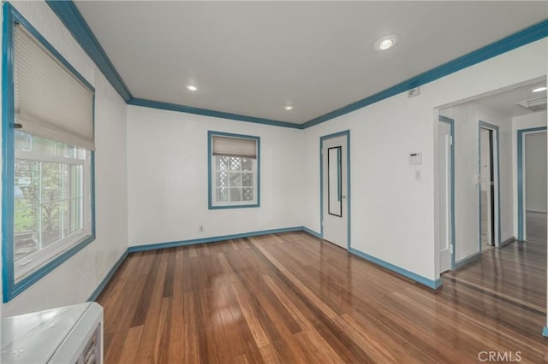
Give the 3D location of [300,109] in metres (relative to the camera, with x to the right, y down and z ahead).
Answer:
(0.51, -1.40, 3.83)

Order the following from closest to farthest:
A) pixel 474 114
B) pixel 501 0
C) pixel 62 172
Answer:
pixel 501 0 < pixel 62 172 < pixel 474 114

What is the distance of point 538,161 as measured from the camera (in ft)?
20.6

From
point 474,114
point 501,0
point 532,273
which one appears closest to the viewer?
point 501,0

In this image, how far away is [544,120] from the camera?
3701 millimetres

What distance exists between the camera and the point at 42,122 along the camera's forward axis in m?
1.38

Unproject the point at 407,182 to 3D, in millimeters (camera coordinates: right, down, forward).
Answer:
(1805, 6, 2686)

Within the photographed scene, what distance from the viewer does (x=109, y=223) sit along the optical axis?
2562 millimetres

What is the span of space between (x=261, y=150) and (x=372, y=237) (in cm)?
278

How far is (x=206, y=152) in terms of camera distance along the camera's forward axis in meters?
3.94

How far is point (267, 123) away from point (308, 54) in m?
2.42

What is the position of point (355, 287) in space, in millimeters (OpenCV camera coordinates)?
(984, 1272, 2383)

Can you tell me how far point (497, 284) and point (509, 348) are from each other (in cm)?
125

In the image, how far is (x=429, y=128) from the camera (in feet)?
7.98

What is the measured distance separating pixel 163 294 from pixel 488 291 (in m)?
3.69

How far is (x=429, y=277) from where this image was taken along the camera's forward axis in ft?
7.92

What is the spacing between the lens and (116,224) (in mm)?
2828

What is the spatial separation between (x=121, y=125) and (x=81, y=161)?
133 cm

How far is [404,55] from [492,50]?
0.75 meters

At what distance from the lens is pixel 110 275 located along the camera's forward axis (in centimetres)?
254

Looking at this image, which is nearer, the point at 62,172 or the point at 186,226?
the point at 62,172

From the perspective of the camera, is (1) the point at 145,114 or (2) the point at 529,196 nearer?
(1) the point at 145,114

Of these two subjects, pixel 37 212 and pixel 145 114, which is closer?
pixel 37 212
